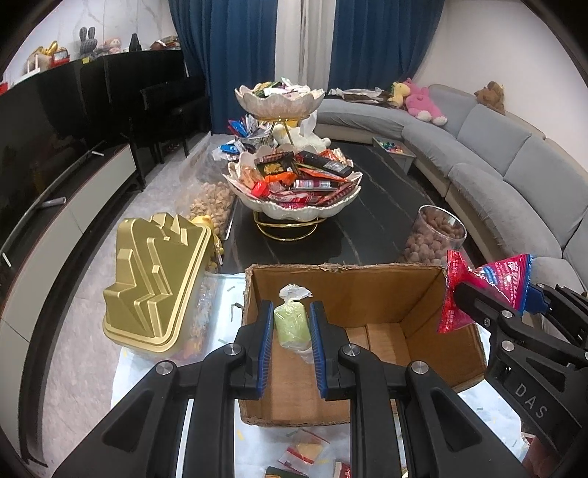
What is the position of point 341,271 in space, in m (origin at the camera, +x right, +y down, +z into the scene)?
(0.052, 0.023, 0.227)

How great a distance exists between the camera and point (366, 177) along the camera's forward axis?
680 mm

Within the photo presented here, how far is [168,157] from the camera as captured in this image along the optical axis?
1.776 m

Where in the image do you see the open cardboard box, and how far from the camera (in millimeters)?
(366, 290), 252 millimeters

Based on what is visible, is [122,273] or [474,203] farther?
[474,203]

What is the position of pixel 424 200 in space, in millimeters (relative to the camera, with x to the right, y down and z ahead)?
(421, -156, 616)

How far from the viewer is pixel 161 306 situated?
215 millimetres

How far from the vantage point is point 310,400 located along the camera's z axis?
9.77 inches

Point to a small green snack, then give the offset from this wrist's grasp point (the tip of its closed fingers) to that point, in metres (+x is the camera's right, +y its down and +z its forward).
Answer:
(291,325), offset (0.001, 0.004, -0.018)

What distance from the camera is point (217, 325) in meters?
0.327

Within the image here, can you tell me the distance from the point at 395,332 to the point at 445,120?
2.199 m

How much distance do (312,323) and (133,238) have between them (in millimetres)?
213

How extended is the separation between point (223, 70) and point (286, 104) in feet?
7.086

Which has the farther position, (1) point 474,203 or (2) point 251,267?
(1) point 474,203

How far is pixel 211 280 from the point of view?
13.45 inches

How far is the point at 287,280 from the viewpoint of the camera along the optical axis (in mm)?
234

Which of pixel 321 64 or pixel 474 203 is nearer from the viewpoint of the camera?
pixel 474 203

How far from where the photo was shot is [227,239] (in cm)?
46.8

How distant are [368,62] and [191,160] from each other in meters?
2.487
